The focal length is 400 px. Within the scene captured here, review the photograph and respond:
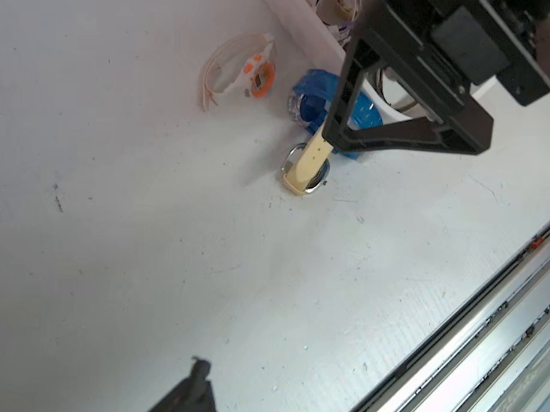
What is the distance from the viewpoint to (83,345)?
28.6 cm

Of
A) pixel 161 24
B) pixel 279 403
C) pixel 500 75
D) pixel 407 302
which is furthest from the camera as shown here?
pixel 161 24

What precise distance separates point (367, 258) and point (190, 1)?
238mm

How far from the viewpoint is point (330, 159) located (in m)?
0.325

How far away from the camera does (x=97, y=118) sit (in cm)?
31.4

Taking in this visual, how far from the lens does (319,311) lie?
30.1cm

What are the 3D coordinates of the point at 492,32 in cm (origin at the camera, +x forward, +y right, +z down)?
(11.7, 7.1, -5.4)

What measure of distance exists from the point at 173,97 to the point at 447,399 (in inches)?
11.71

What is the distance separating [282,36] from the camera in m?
0.343

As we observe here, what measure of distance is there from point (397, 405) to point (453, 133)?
22.0cm

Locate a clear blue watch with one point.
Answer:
(313, 101)

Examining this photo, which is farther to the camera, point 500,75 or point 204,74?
point 204,74

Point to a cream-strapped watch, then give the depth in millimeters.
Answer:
(306, 168), 268 millimeters

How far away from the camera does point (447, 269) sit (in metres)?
0.316

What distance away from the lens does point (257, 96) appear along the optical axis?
32.0 centimetres

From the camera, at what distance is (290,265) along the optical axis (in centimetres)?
30.5

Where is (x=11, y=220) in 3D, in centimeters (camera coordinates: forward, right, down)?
(29.7, -15.2, 0.6)

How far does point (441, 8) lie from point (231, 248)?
220mm

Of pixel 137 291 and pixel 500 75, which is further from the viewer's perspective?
pixel 137 291
